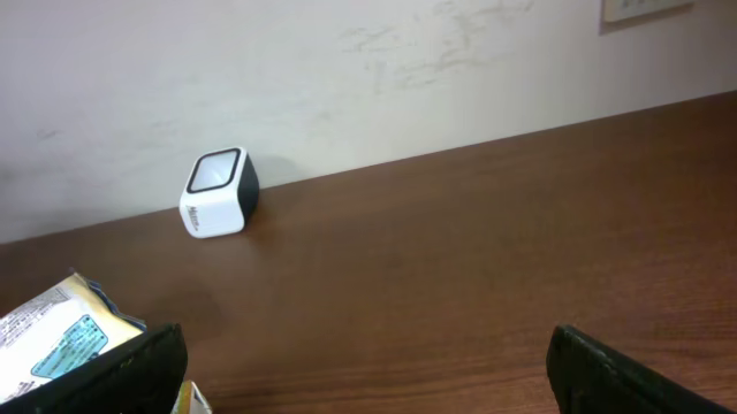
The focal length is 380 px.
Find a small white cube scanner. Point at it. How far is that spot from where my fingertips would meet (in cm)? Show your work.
Where the fingertips would meet: pixel (364, 342), depth ≈ 9.5 cm
Small white cube scanner: pixel (219, 200), depth ≈ 51.0 cm
Ahead = object depth - fingertip depth = 51.0 - 9.5 = 41.5 cm
Right of the fingertips ≈ -19.9 cm
Down from the fingertips ≈ -4.2 cm
Straight-line distance = sqrt(ahead^2 + right^2 + down^2) = sqrt(41.5^2 + (-19.9)^2 + (-4.2)^2) = 46.2 cm
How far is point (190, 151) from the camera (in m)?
0.62
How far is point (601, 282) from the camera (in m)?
0.31
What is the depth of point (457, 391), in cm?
25.5
